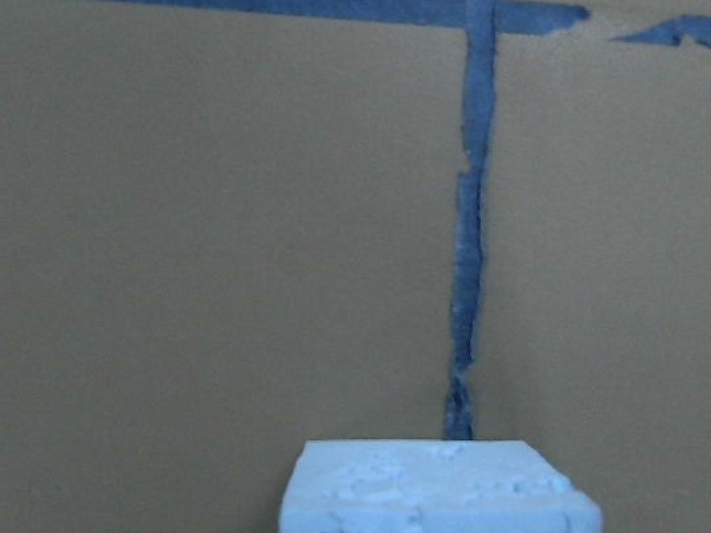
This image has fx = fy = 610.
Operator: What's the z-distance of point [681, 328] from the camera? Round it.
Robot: 7 in
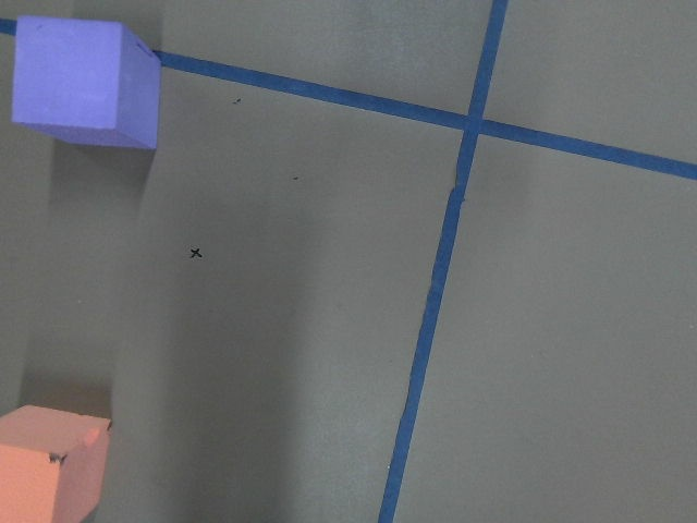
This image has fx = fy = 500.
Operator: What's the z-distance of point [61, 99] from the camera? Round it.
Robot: 11 in
